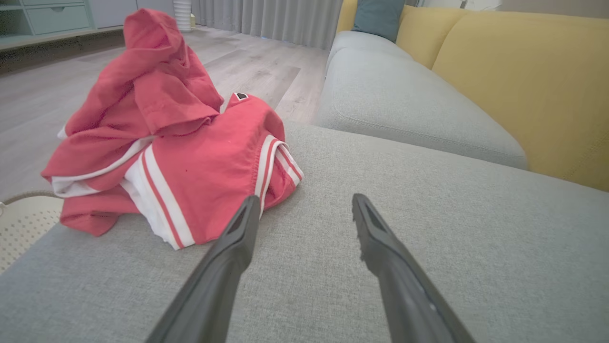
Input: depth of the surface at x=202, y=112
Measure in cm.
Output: Its depth is about 19.5 cm.
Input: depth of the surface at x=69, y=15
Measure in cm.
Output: Its depth is about 143.0 cm.
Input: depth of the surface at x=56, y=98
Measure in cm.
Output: Its depth is about 108.0 cm.
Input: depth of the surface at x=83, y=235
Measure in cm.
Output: Its depth is about 19.5 cm.
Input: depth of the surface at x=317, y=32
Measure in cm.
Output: Its depth is about 323.6 cm.
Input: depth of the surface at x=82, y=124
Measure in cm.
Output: Its depth is about 18.3 cm.
